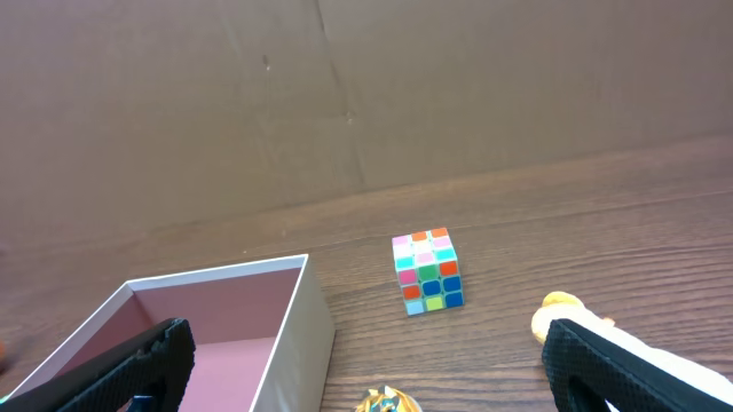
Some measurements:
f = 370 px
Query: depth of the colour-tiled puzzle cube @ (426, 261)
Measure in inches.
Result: From the viewpoint of this photo, the colour-tiled puzzle cube @ (426, 261) is 13.3 in away.
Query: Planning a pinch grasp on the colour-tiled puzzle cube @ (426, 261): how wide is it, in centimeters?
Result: From the image, the width of the colour-tiled puzzle cube @ (426, 261) is estimated at 5.5 cm.
